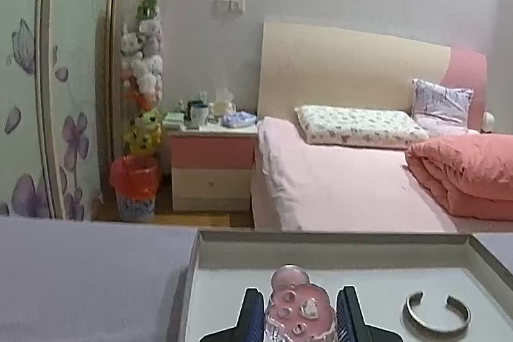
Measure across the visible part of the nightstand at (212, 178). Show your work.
True span ≈ 46.2 cm
Opposite edges: (212, 123), (212, 210)
Span in the image = 210 − 123 = 87 px
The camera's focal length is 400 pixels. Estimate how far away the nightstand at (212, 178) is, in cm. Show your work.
Distance = focal length × true span / span in the image = 400 × 46.2 / 87 = 212.4 cm
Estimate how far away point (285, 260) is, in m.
0.414
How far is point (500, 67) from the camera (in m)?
2.397
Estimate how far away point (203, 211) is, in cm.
208.1
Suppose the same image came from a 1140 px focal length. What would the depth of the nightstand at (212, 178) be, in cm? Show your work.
Distance = focal length × true span / span in the image = 1140 × 46.2 / 87 = 605.4 cm
